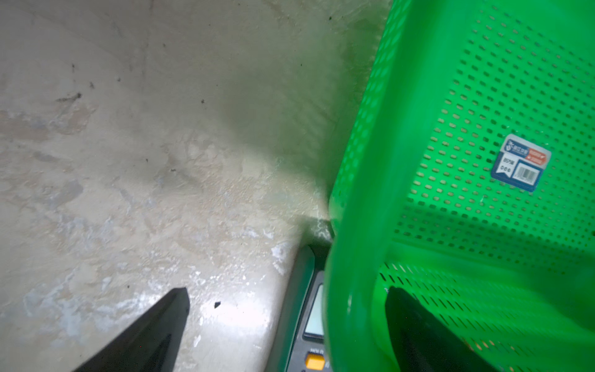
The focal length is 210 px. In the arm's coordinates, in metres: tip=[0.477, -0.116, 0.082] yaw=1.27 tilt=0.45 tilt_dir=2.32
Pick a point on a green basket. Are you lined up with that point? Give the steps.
Green basket: at (482, 71)
Spot straight below the gripper: (268, 246)
Error right in the image: about 0.162 m
Error up in the image: about 0.122 m
Image right, in the arm's axes = (cos(yaw), sin(yaw)) = (cos(1.27), sin(1.27)) = (0.296, 0.955)
Image up, in the arm's axes = (-sin(yaw), cos(yaw)) = (-0.955, 0.296)
Move = error right * image right + error up * image up = 0.162 * (0.296, 0.955) + 0.122 * (-0.955, 0.296) = (-0.069, 0.191) m
Goal = tip + move = (0.477, -0.116) + (-0.069, 0.191) = (0.408, 0.075) m
Length of the move = sqrt((-0.069)^2 + 0.191^2) = 0.203 m
Lined up (within 0.02 m)? 0.203 >= 0.02, so no
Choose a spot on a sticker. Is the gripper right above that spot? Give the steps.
Sticker: at (523, 159)
Spot straight below the gripper: (268, 246)
Error right in the image: about 0.213 m
Error up in the image: about 0.060 m
Image right, in the arm's axes = (cos(yaw), sin(yaw)) = (cos(1.27), sin(1.27)) = (0.296, 0.955)
Image up, in the arm's axes = (-sin(yaw), cos(yaw)) = (-0.955, 0.296)
Move = error right * image right + error up * image up = 0.213 * (0.296, 0.955) + 0.060 * (-0.955, 0.296) = (0.006, 0.221) m
Goal = tip + move = (0.477, -0.116) + (0.006, 0.221) = (0.483, 0.105) m
Length of the move = sqrt(0.006^2 + 0.221^2) = 0.221 m
Lined up (within 0.02 m)? 0.221 >= 0.02, so no
